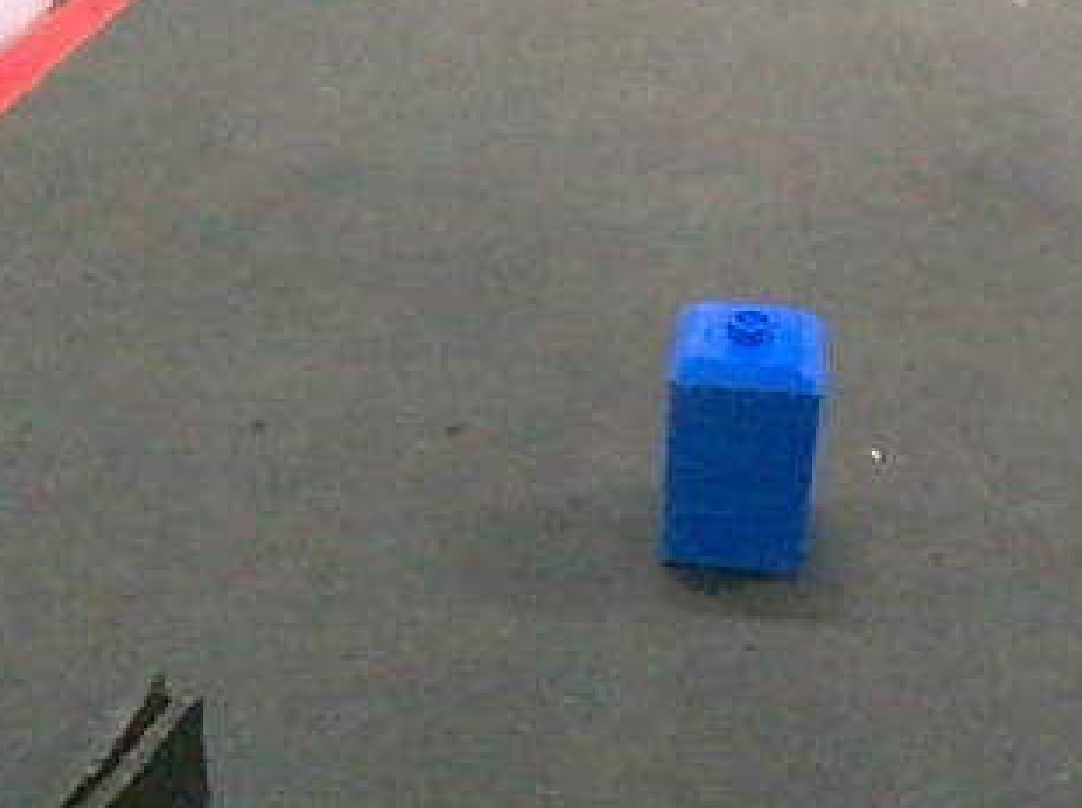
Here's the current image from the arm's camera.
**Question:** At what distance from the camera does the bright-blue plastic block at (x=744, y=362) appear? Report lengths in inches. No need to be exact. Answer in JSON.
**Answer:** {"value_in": 17}

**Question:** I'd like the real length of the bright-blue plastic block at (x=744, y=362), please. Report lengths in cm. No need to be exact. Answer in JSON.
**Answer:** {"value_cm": 8}

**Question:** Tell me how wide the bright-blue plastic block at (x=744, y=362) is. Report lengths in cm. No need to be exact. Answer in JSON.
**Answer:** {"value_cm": 4}

